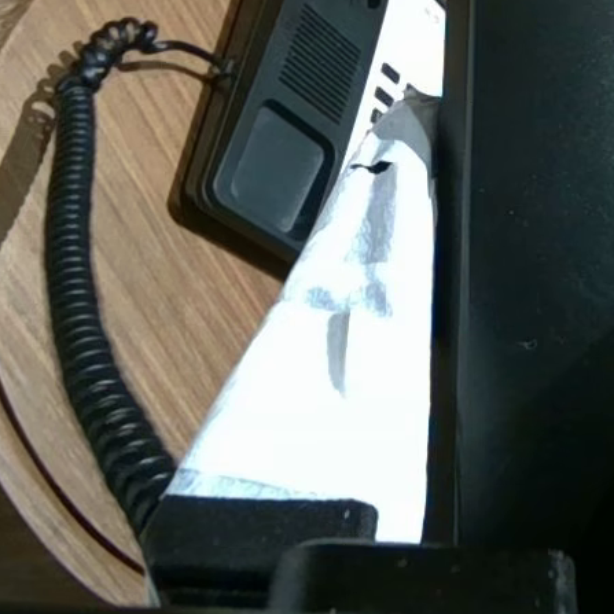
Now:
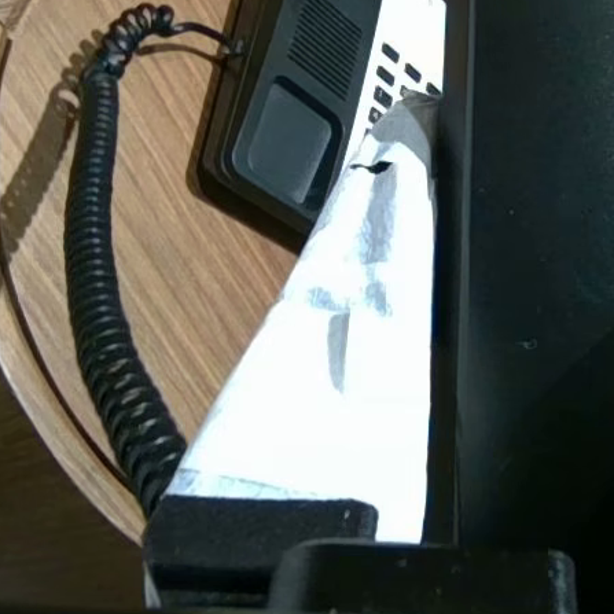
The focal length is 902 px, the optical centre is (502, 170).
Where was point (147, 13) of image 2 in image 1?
[131, 27]
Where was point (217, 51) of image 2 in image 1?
[207, 71]
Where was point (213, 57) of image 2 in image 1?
[203, 76]
